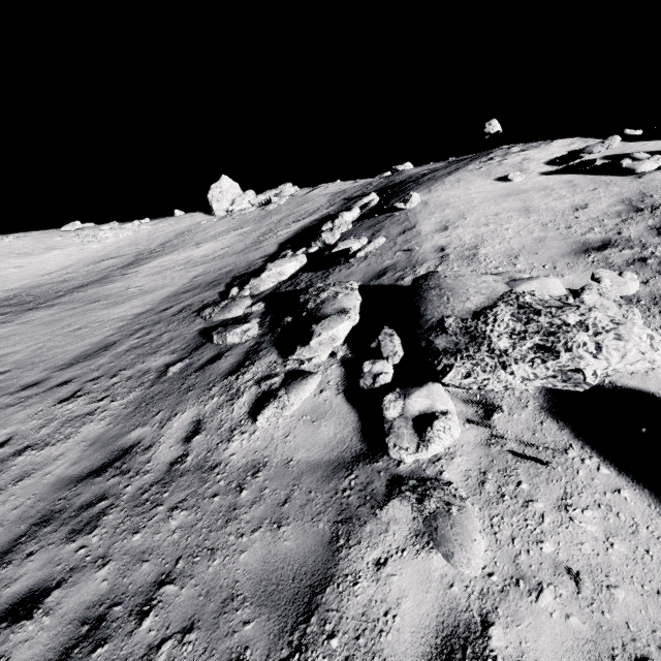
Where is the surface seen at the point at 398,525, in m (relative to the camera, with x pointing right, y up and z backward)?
(0.63, -1.82, -3.10)

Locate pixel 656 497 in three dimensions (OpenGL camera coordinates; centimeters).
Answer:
(280, -144, -284)

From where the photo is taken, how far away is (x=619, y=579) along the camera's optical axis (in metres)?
2.45

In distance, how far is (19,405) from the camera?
7.30 metres

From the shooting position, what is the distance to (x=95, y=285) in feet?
59.1

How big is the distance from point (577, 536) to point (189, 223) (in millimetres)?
32933

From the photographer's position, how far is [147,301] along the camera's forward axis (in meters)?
13.2

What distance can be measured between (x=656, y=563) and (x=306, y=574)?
2719 millimetres

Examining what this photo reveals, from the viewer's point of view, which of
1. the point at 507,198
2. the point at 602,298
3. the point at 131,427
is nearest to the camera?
the point at 602,298

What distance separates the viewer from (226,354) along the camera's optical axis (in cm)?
677

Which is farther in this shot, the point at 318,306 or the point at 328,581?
the point at 318,306

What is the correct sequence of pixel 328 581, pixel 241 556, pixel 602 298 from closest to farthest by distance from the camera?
pixel 328 581 → pixel 241 556 → pixel 602 298

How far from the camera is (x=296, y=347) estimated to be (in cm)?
552

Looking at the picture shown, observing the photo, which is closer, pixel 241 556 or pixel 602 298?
pixel 241 556

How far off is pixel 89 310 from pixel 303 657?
15.1 m

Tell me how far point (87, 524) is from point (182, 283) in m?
12.1

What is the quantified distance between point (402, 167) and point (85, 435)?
19465 mm

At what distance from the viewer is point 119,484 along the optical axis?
4.61m

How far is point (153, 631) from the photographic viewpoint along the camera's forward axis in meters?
2.80

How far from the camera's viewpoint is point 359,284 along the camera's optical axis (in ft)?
23.9

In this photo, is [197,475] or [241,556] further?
[197,475]

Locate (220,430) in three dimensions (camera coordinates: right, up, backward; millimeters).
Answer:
(-1638, -1484, -4922)

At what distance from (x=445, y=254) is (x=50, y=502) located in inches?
311
